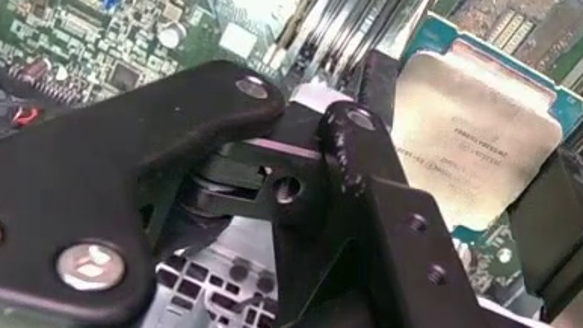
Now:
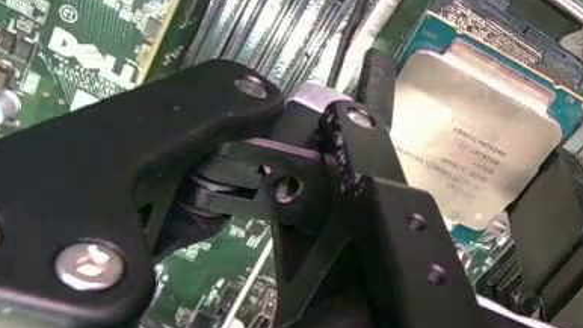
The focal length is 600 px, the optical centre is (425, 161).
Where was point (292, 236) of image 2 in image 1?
on the gripper
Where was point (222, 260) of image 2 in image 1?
hidden
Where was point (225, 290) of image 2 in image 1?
hidden
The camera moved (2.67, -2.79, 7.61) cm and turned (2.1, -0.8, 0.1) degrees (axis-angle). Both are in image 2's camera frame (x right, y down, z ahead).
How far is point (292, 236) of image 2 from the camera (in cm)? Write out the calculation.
Same point in image 1: it moves with the camera, so can't triangulate
Depth by eye ≈ 10.8 cm
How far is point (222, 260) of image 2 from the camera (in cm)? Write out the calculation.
Same point in image 1: hidden, so can't triangulate
Depth by eye ≈ 21.6 cm
